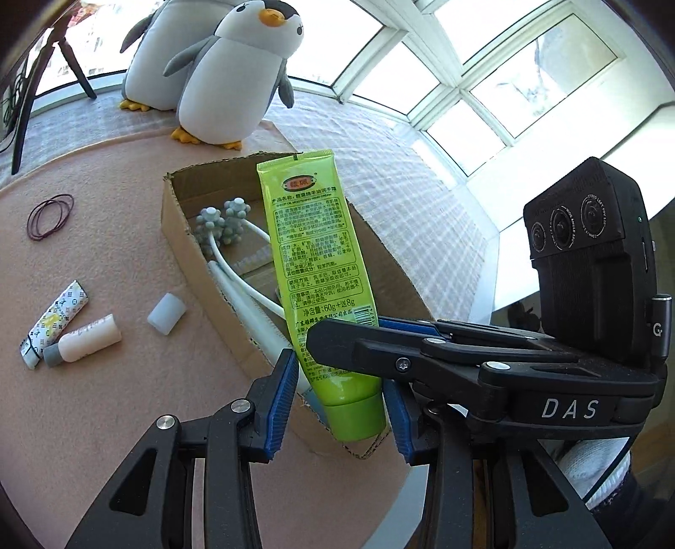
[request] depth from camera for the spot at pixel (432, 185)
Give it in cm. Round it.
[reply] around 72 centimeters
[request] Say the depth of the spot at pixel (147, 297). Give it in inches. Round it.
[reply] around 6 inches
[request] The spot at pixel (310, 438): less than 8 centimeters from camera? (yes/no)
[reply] no
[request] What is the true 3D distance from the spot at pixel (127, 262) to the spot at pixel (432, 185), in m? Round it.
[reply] around 0.79 meters
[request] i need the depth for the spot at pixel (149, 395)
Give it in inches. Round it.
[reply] around 5 inches
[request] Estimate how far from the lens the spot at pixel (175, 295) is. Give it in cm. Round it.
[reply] around 18 centimeters
